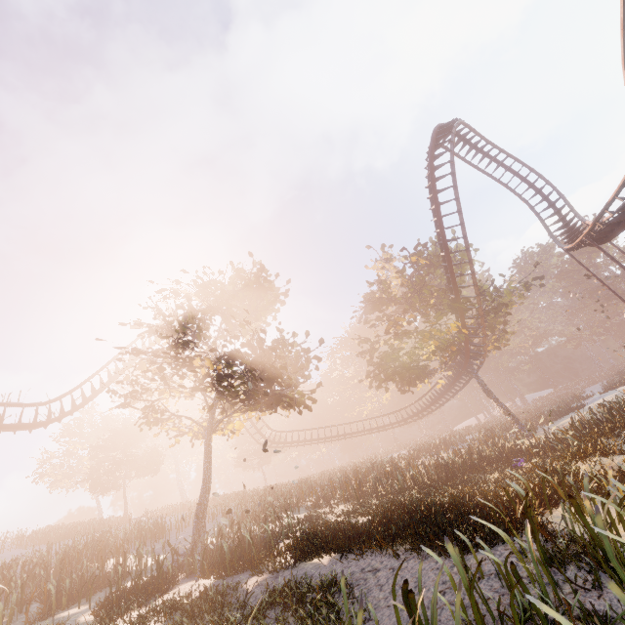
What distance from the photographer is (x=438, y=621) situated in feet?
14.2

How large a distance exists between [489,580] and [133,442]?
46.5 metres

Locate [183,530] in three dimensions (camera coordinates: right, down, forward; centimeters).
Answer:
(-892, 1504, 2153)

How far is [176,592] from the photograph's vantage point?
399 inches

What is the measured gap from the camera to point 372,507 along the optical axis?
15.0 m

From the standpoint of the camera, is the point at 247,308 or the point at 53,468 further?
the point at 53,468

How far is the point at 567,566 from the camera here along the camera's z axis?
183 inches

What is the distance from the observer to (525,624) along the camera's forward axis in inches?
145

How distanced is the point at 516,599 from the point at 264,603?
514 cm

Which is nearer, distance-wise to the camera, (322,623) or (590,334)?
(322,623)

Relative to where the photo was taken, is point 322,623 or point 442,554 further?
point 442,554

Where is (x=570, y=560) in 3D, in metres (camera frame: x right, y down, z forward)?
(3.91, 3.75, 4.73)

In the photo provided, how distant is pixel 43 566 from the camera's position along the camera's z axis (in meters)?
15.6

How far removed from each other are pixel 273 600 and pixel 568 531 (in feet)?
19.5

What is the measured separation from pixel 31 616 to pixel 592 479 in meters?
18.3

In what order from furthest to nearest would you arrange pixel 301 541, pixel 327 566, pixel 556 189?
pixel 556 189 → pixel 301 541 → pixel 327 566

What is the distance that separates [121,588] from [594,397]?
47.1 m

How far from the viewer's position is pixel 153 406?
642 inches

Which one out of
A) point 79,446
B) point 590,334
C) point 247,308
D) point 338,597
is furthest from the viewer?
point 590,334

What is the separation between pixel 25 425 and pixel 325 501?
20912mm

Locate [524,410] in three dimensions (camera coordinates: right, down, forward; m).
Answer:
(36.41, 16.82, 53.56)

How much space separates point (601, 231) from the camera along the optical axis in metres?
16.4

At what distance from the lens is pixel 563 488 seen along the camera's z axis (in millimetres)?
8203
